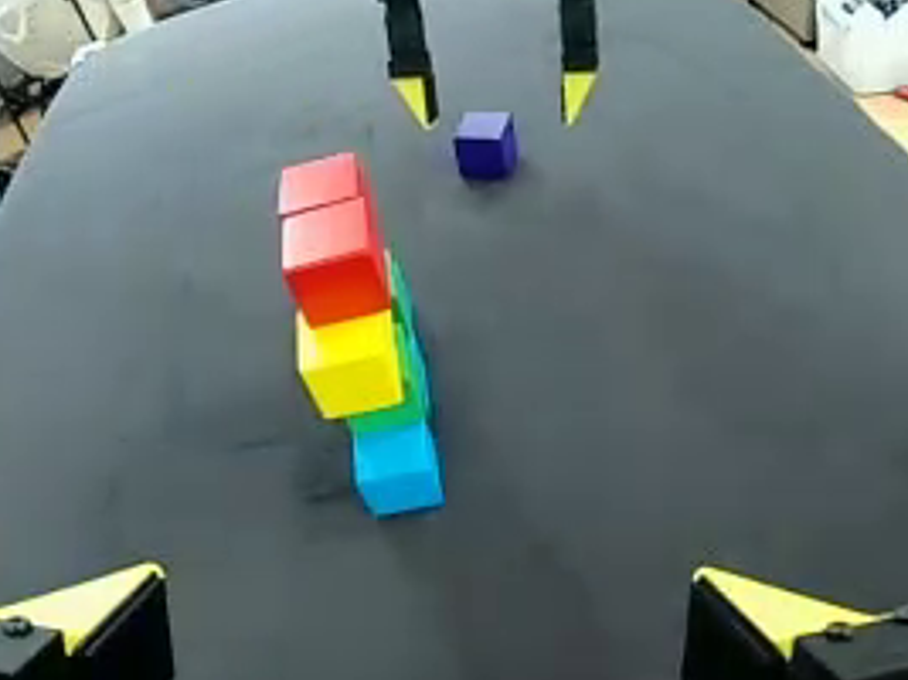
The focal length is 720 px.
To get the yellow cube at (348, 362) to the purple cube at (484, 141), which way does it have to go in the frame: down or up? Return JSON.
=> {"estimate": "up"}
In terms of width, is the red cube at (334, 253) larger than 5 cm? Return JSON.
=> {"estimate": false}
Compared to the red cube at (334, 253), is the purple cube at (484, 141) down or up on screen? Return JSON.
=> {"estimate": "up"}
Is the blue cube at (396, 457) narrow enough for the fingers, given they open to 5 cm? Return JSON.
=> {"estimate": true}
